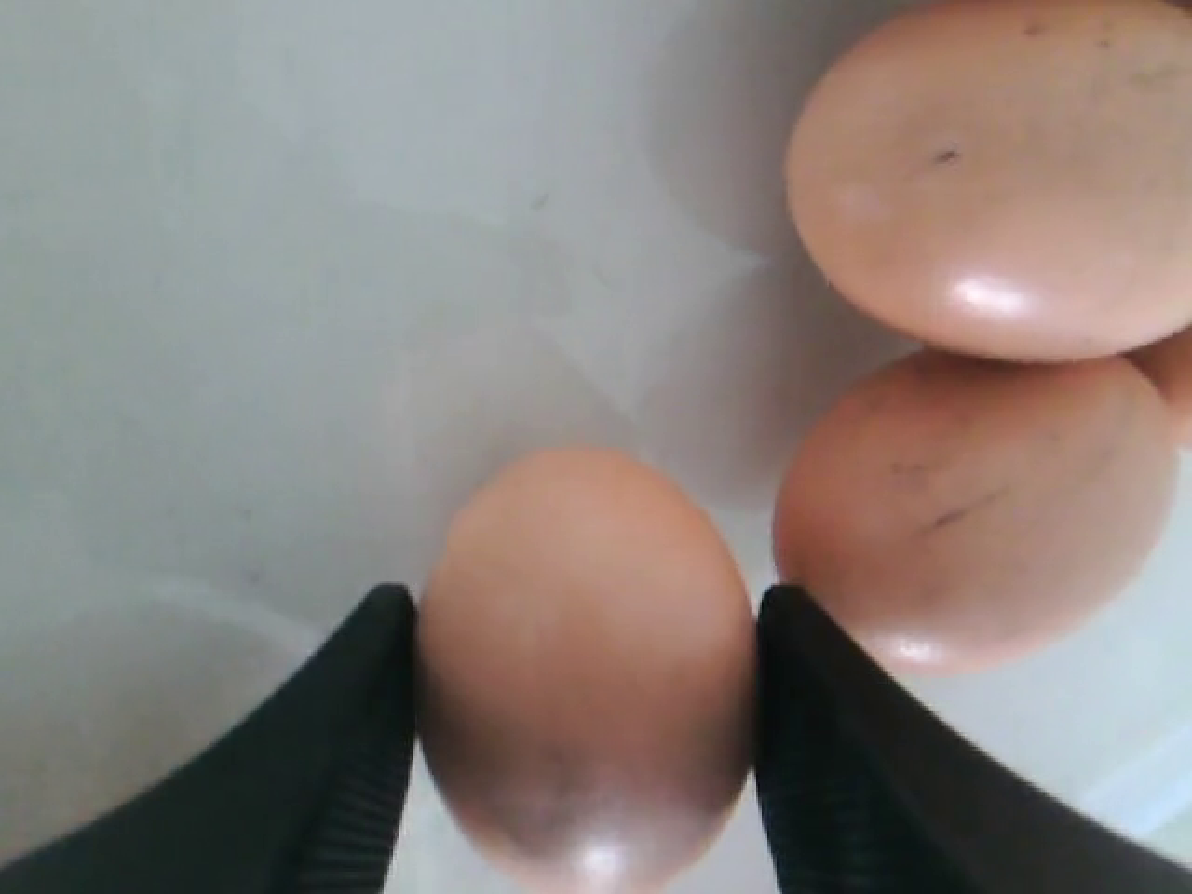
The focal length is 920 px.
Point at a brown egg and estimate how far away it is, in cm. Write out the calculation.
Location: (585, 628)
Opposite edges: (421, 671), (753, 671)
Span in the image = 753 - 421 = 332 px
Actual span ~ 3.6 cm
Depth = focal length * actual span / span in the image = 920 * 3.6 / 332 = 10.0 cm
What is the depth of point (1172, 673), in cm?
22.3
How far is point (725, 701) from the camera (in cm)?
9.7
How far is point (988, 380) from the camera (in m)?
0.11
